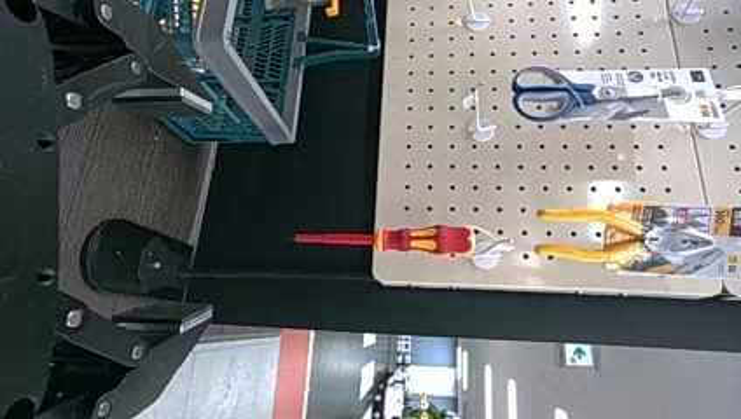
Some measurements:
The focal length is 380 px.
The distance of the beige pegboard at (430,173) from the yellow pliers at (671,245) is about 26.5cm.
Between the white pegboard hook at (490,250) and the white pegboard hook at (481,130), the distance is 16.3cm.
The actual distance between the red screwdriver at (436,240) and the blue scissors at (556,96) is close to 21.6cm.
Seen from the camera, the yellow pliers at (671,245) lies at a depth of 35.1cm.
